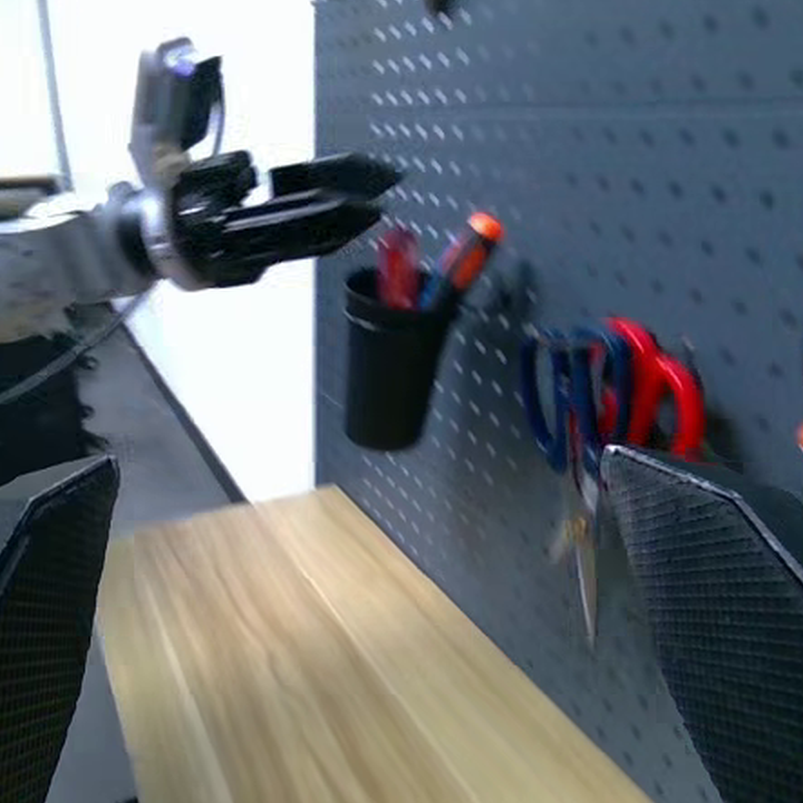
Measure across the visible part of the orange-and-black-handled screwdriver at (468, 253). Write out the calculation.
Actual size ≈ 6.4 cm
Edge pixels: (431, 308), (492, 218)
Size in pixels = √((492 - 431)² + (308 - 218)²) = 109 px
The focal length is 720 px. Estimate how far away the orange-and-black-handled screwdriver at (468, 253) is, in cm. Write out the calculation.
Distance = focal length × actual size / size in pixels = 720 × 6.4 / 109 = 42.3 cm
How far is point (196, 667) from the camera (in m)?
0.55
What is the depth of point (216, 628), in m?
0.59
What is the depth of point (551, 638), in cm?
52.4
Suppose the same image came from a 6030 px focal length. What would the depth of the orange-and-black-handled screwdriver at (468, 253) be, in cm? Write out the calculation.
Distance = focal length × actual size / size in pixels = 6030 × 6.4 / 109 = 354.1 cm
